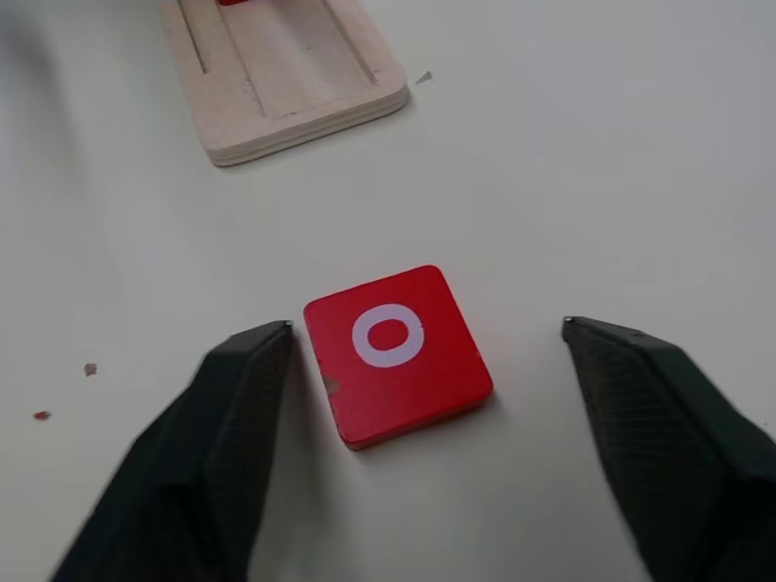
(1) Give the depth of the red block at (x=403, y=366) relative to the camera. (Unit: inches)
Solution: 3.9
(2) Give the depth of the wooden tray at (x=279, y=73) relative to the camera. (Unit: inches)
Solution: 5.8
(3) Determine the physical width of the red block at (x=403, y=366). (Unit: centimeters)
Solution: 3.2
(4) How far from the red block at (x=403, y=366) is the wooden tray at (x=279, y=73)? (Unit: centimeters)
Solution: 10.2
